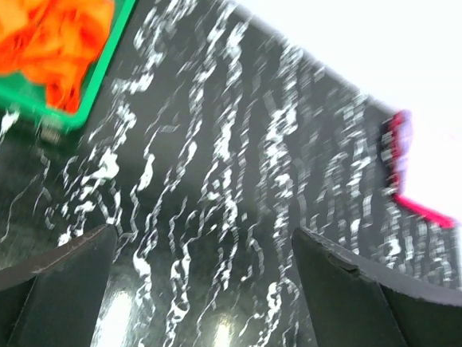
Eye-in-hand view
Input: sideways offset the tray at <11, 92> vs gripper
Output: 20.8cm left
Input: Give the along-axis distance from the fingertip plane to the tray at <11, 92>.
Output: 20.9cm
